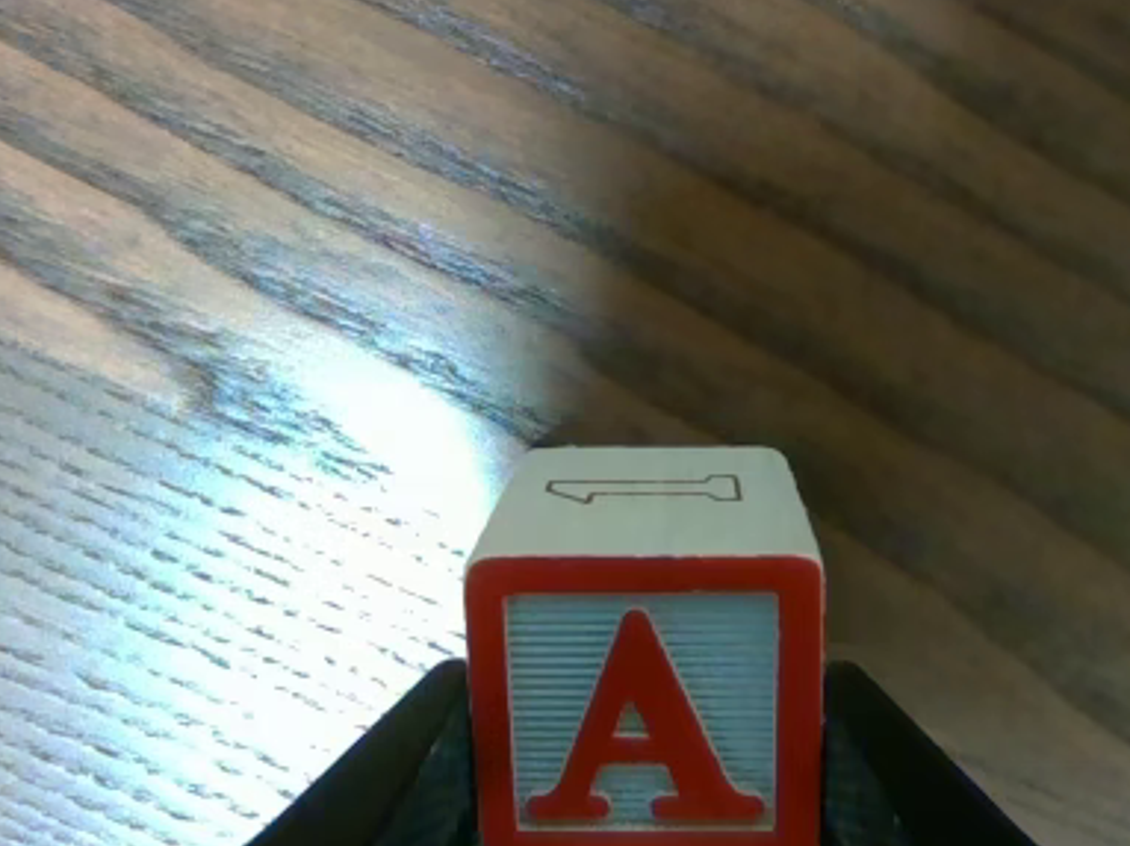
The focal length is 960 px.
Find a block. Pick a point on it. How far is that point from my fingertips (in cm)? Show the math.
Where the fingertips would meet: pixel (628, 712), depth: about 9.5 cm
Block: pixel (647, 558), depth: about 7.8 cm
Ahead = object depth - fingertip depth = 7.8 - 9.5 = -1.7 cm
Right of the fingertips: about 0.2 cm
Down from the fingertips: about -1.9 cm
Distance = sqrt(ahead^2 + right^2 + down^2) = sqrt((-1.7)^2 + 0.2^2 + (-1.9)^2) = 2.6 cm
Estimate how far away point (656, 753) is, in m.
0.080
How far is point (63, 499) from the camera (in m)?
0.110
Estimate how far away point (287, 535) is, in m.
0.110
